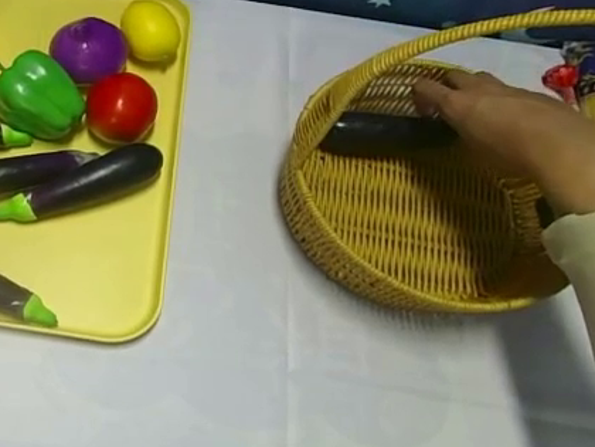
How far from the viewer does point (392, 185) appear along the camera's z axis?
0.687 meters

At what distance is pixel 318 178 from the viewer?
0.672 metres

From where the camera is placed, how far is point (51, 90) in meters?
0.558

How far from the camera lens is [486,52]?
0.832m

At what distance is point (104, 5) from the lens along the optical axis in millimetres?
657

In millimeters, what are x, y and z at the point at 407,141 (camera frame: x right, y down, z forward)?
(97, -86, 679)

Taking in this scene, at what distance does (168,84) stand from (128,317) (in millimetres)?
269

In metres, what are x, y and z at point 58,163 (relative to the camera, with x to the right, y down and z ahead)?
(-0.207, -0.059, 0.566)

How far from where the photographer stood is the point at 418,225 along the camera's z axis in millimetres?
679

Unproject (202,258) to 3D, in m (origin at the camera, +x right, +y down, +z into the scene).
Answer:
(-0.081, 0.035, 0.598)

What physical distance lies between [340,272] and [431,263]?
10.4 centimetres

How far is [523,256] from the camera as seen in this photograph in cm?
69.6

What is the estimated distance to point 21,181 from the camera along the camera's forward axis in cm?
55.0

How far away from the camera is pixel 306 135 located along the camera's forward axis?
1.813 feet

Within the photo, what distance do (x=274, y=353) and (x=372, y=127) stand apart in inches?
9.71
